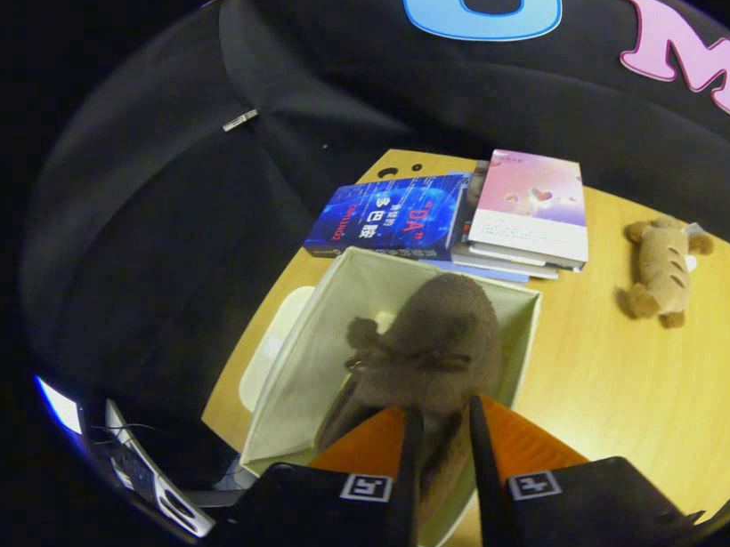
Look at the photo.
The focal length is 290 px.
- farther item, the spot at pixel x=514, y=90 vs the spot at pixel x=457, y=92: The spot at pixel x=457, y=92
- depth gap the spot at pixel x=523, y=134 vs the spot at pixel x=662, y=282: 25cm
- estimated 3D distance, the spot at pixel x=662, y=282 to the spot at pixel x=592, y=131: 38cm
- the spot at pixel x=592, y=131 distance from viewpoint: 38cm
- measured depth of the spot at pixel x=327, y=238: 49cm
- est. distance the spot at pixel x=523, y=134 to the spot at pixel x=514, y=90: 13cm
